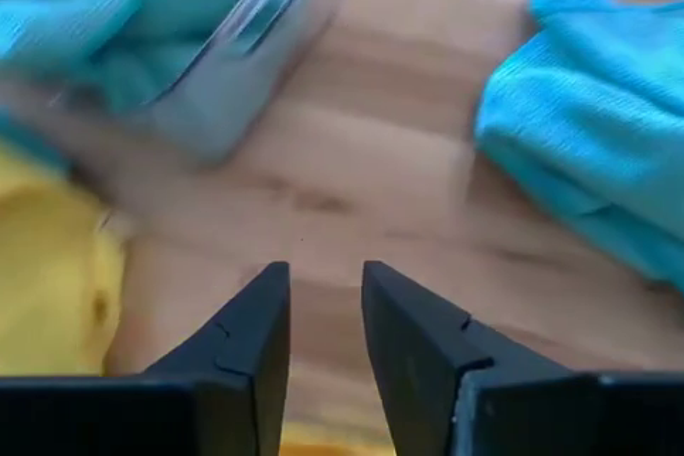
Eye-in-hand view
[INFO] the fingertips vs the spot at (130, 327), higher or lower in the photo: higher
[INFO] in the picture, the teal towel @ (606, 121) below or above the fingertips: above
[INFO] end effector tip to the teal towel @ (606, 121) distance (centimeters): 16
